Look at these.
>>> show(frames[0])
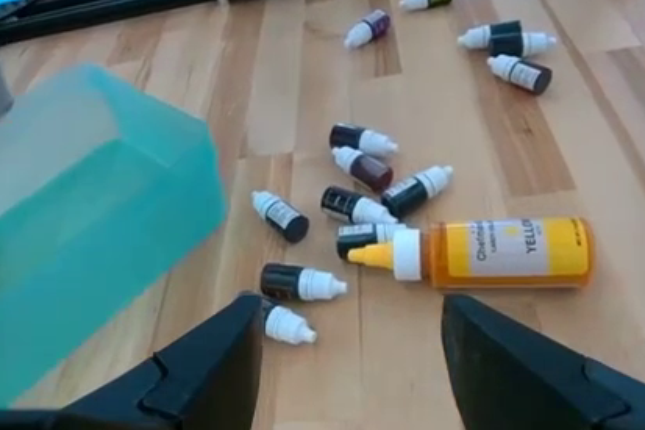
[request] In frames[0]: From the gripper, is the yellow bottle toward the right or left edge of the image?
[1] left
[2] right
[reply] 2
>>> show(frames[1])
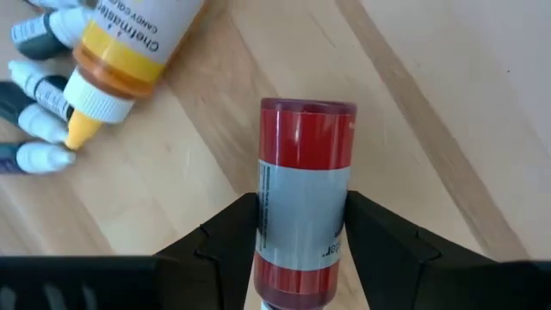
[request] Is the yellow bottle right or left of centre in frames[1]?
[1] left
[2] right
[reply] 1
